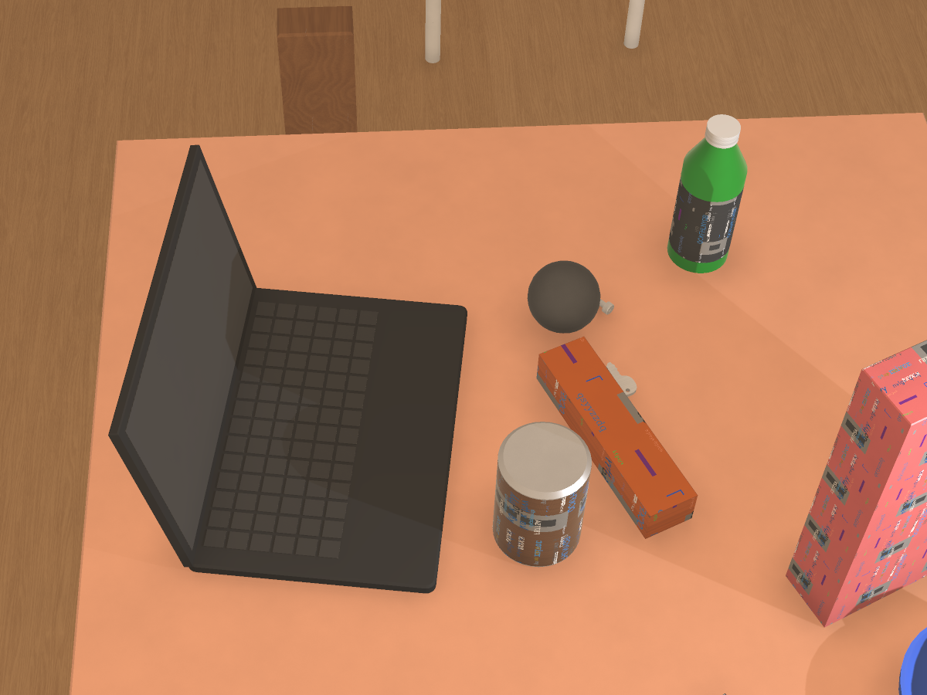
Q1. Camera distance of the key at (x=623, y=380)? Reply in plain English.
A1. Depth: 1.41 m.

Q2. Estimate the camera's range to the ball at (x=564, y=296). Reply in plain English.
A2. I'd estimate 1.40 m.

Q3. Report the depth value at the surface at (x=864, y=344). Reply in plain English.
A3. Its depth is about 1.45 m.

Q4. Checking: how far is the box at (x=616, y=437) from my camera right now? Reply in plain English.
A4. Depth: 1.33 m.

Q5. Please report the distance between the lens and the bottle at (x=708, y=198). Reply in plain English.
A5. Looks like 1.42 m.

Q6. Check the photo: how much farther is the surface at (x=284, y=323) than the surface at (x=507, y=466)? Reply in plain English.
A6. It's 0.21 m farther away.

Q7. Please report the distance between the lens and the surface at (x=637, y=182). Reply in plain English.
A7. Its depth is about 1.57 m.

